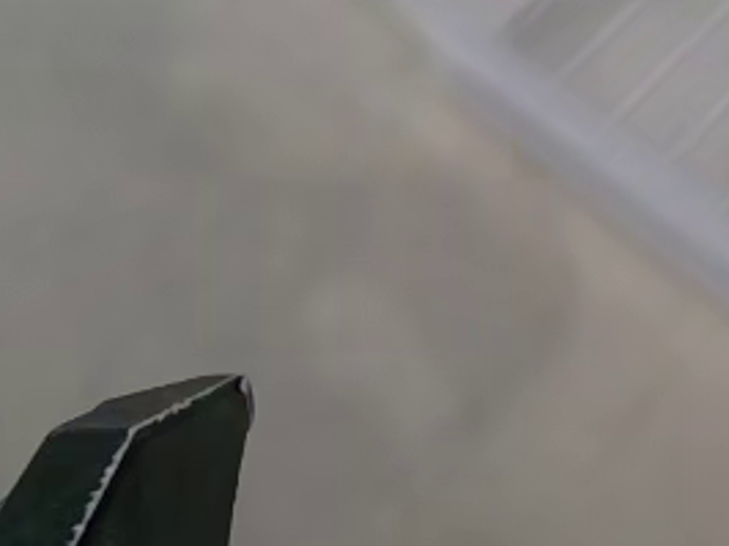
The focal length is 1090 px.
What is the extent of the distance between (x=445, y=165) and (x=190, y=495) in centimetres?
11.6

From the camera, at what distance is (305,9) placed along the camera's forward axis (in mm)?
207

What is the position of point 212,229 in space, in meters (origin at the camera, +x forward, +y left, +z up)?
(0.184, 0.024, 0.007)

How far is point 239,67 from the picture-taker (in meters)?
0.200

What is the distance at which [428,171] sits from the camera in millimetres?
193

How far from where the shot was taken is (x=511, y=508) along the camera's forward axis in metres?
0.163

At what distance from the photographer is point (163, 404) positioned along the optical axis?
0.086 meters

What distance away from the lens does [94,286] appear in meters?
0.177

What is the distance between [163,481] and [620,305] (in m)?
0.119

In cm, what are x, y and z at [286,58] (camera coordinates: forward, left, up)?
(20.1, 1.4, 3.9)

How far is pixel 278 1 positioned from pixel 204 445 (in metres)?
0.133

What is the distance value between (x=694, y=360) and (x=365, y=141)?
0.069 m

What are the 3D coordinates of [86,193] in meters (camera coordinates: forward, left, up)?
(0.185, 0.045, 0.013)

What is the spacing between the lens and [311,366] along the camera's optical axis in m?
0.173

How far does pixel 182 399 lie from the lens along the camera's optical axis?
0.089 m

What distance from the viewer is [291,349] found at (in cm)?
17.4

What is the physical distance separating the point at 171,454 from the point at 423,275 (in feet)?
0.341

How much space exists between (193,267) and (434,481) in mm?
52
